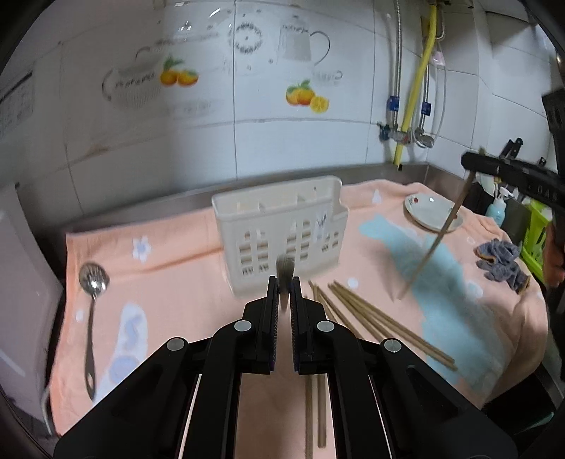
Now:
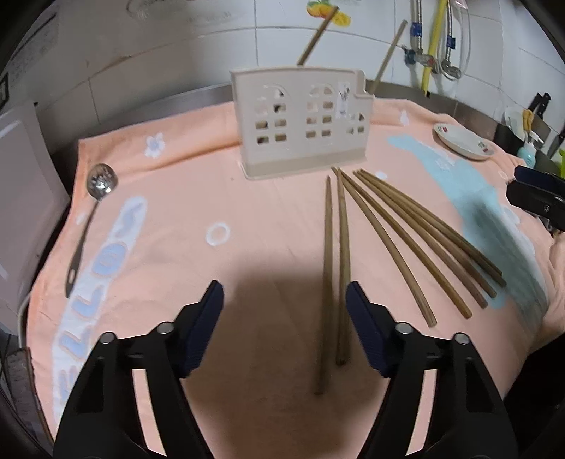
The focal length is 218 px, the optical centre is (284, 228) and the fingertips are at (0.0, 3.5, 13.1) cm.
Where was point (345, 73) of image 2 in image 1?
[322, 204]
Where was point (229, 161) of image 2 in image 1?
[214, 272]
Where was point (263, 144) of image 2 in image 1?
[248, 274]
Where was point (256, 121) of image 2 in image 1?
[241, 257]
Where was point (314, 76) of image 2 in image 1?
[294, 214]
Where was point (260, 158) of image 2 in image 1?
[245, 283]
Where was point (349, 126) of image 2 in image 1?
[324, 245]
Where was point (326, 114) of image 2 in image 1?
[304, 242]
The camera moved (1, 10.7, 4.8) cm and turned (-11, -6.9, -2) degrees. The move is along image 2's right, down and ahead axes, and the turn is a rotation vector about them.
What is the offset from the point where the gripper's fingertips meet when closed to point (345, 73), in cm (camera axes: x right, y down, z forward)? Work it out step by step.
Match in image 1: (322, 204)
Lens distortion: too large to triangulate
Depth: about 20.8 cm
Right of the camera: about 7.3 cm
Down from the camera: about -18.8 cm
Offset = (right, down, depth) - fingertips = (7.3, -18.8, 20.8) - (0.0, 3.5, 13.1) = (7.3, -22.3, 7.7) cm
Between the fingers? no
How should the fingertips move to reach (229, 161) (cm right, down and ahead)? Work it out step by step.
Match in image 1: (214, 272)
Lens distortion: too large to triangulate
Depth: about 32.2 cm
Right of the camera: about -8.6 cm
Down from the camera: about -10.5 cm
Offset = (right, down, depth) - fingertips = (-8.6, -10.5, 32.2) - (0.0, 3.5, 13.1) = (-8.6, -14.0, 19.1) cm
Between the fingers? no
